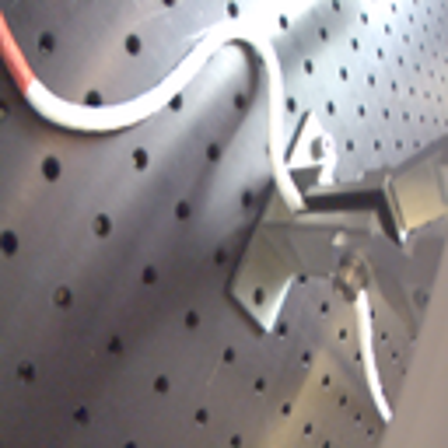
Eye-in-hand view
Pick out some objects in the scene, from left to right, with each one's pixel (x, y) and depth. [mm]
1. white cable: [71, 117]; 118 mm
2. silver metal bracket: [264, 274]; 175 mm

